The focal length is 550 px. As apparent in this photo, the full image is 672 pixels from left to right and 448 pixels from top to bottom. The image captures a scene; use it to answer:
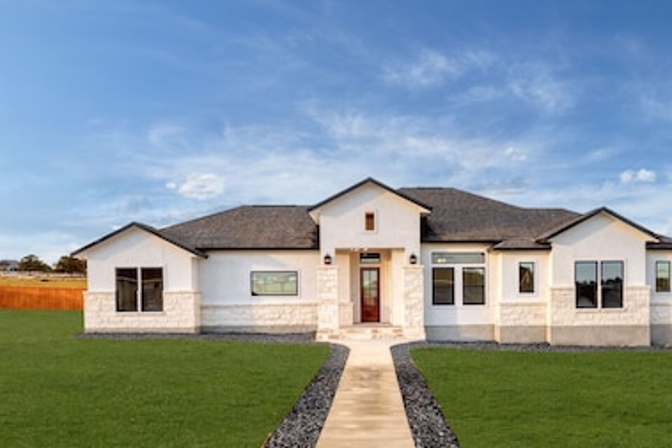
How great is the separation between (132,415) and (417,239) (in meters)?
13.6

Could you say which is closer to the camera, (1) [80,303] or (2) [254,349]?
(2) [254,349]

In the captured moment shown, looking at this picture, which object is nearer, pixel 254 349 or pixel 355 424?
pixel 355 424

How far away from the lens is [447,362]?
14476mm

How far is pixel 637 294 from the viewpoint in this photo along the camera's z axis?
19829 millimetres

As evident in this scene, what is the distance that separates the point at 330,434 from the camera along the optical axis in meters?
8.42

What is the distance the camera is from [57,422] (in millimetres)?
9312

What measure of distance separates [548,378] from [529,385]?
104cm

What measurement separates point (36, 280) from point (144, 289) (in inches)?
1664

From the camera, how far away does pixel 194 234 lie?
80.7 feet

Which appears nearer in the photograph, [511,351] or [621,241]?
[511,351]

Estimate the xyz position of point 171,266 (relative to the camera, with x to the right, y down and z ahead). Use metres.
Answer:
(-6.39, 1.76, 22.56)

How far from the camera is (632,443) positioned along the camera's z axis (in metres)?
7.32

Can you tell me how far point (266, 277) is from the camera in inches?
906

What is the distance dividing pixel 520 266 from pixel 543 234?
5.63 feet

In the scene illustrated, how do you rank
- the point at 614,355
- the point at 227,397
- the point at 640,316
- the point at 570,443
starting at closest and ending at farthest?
the point at 570,443, the point at 227,397, the point at 614,355, the point at 640,316

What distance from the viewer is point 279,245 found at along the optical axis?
2291 centimetres

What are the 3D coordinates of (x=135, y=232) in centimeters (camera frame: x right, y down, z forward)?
(-778, 44, 2281)

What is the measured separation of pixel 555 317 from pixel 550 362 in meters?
6.00

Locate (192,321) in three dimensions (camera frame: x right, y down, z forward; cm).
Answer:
(-557, 392, 2231)

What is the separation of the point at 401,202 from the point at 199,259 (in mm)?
8472

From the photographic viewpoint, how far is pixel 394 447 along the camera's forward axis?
766 cm

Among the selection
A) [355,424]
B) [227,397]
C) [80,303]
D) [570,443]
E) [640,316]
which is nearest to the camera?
[570,443]
